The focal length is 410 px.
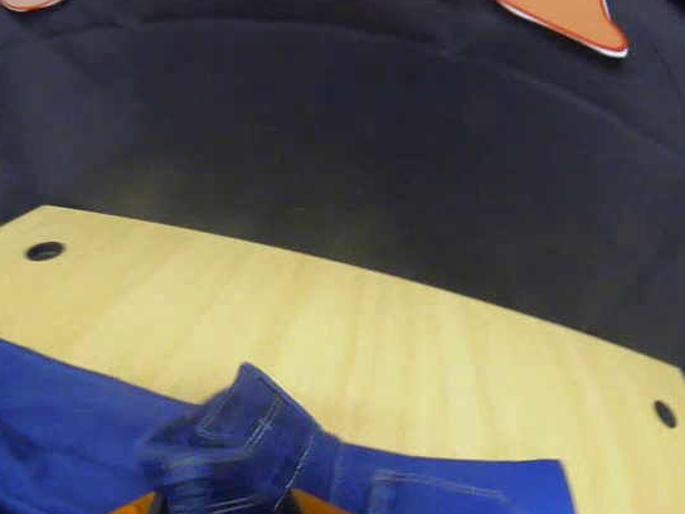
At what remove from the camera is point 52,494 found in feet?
0.437

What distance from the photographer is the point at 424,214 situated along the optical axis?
43.1 centimetres

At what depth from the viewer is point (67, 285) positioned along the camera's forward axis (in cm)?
32.9

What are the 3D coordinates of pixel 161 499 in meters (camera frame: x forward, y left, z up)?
(0.109, 0.061, -0.100)

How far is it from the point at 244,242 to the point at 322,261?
100 millimetres

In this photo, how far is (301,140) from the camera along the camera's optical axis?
0.394m

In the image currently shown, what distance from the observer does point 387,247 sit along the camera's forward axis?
0.466m

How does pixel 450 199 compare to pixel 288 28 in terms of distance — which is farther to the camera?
pixel 450 199

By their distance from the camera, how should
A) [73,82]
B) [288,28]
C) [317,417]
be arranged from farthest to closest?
[73,82] → [288,28] → [317,417]

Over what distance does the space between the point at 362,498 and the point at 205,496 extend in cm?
11.8

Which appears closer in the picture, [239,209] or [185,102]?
[185,102]

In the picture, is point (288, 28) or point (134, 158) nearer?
point (288, 28)

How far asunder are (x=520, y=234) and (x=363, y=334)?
0.734 ft

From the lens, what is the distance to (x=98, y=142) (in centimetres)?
41.1

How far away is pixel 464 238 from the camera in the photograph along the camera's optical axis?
0.441m

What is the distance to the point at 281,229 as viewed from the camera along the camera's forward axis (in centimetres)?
47.2

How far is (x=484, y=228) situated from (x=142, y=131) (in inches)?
15.63

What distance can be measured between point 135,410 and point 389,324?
0.856 feet

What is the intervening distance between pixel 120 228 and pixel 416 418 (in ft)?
1.407

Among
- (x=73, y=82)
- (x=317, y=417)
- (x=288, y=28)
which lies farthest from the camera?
(x=73, y=82)

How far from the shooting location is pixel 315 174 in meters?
0.418

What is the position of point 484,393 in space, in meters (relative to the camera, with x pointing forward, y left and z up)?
(0.332, -0.137, -0.130)

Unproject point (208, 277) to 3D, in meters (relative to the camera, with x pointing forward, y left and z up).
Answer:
(0.395, 0.138, -0.023)
